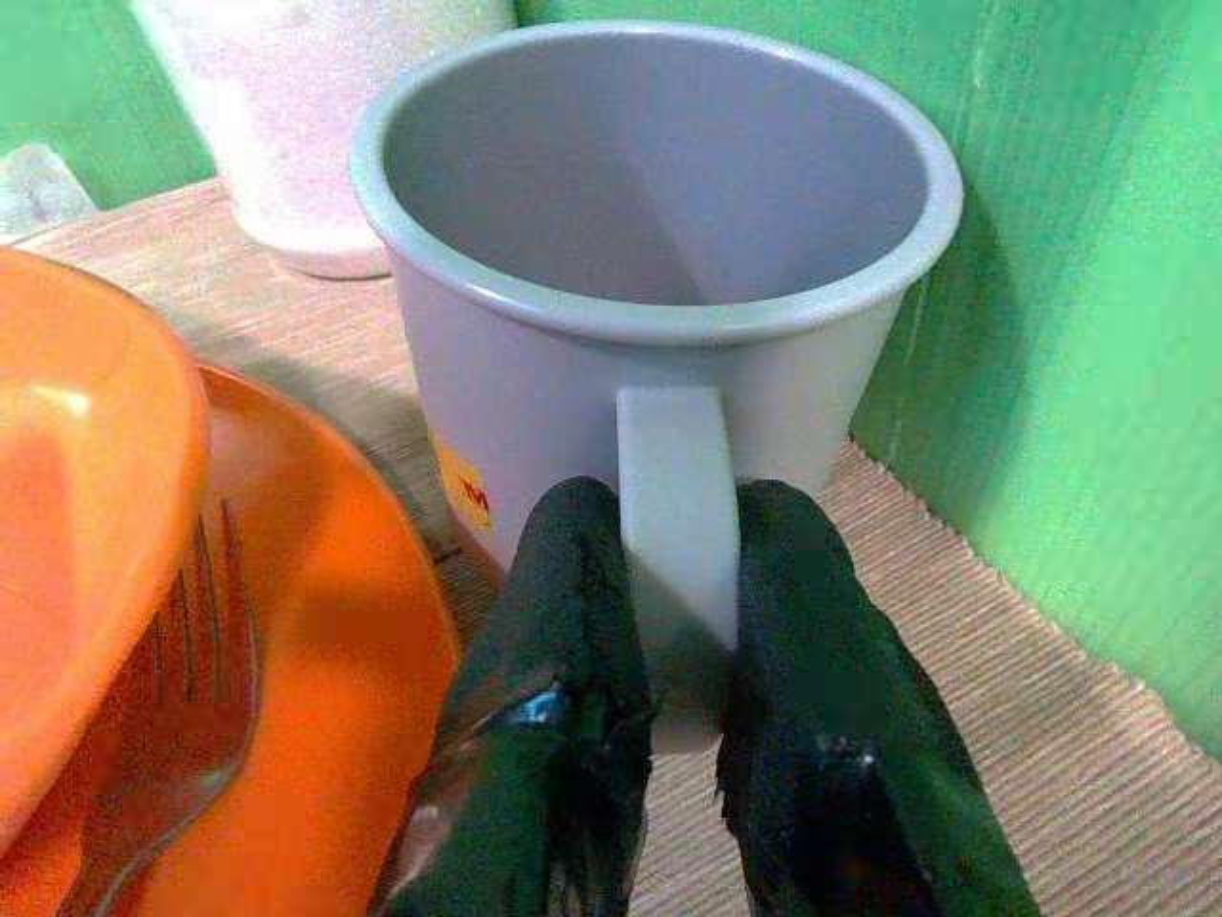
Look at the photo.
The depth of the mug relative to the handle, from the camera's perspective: farther.
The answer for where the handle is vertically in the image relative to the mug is down.
